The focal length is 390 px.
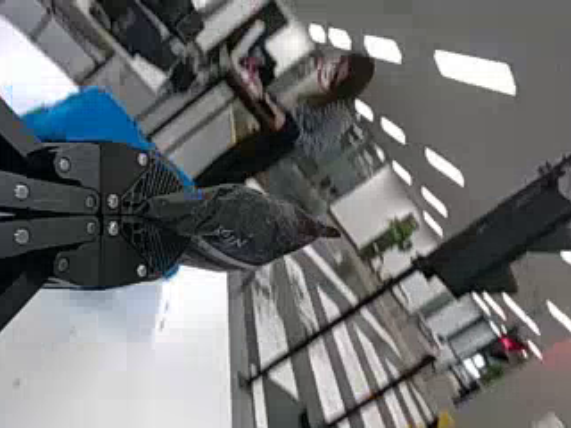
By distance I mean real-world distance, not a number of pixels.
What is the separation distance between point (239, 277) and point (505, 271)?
6.127 feet

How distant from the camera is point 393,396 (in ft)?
15.28

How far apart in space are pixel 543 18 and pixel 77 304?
3.02 metres

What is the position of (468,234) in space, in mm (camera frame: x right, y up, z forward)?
(908, -102, 1863)

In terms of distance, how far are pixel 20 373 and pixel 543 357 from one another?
232.3 cm

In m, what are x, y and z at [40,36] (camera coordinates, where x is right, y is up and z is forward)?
(-1.620, 1.179, 2.653)

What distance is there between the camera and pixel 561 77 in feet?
8.39

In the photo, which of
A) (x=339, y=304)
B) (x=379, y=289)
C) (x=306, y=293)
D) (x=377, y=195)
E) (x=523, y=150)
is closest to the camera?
(x=379, y=289)

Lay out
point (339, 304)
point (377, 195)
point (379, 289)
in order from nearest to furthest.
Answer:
point (379, 289) < point (339, 304) < point (377, 195)

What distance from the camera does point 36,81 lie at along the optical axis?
66.5 cm

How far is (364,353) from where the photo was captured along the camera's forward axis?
4.74 metres

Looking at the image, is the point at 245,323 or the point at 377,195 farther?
the point at 377,195

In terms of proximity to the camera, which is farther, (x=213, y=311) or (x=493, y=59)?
(x=493, y=59)

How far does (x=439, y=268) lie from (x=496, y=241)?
301mm

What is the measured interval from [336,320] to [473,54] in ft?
9.26

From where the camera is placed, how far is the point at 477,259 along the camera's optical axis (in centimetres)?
182.8

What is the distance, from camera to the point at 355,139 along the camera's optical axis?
7.67 meters

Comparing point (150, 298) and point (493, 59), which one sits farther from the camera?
point (493, 59)

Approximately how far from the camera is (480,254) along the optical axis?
72.07 inches

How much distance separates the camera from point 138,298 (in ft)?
1.72

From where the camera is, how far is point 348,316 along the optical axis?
197.9 cm

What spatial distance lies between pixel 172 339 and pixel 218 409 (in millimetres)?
110

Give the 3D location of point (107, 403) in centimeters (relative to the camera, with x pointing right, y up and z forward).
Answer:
(-17.1, -18.4, 38.5)
